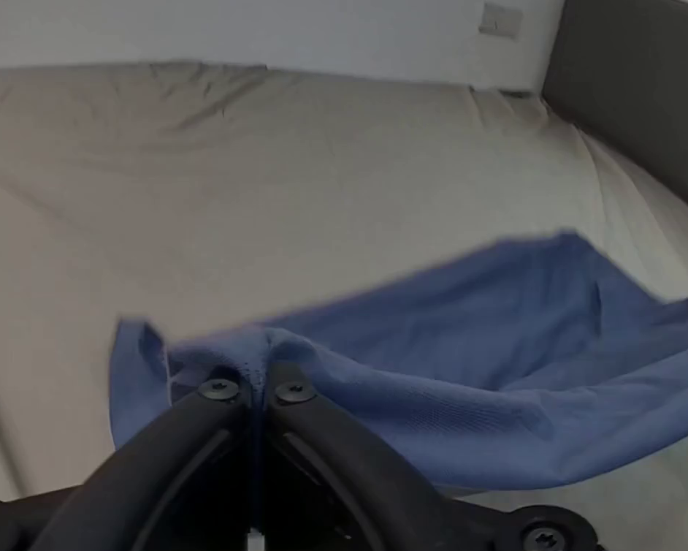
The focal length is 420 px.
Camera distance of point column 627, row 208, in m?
0.79 m
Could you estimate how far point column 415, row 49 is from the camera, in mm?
1165 mm
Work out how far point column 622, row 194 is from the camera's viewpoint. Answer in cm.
85 cm
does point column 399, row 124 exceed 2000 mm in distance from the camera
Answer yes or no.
no
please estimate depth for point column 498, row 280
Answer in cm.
53 cm
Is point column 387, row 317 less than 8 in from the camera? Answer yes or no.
no
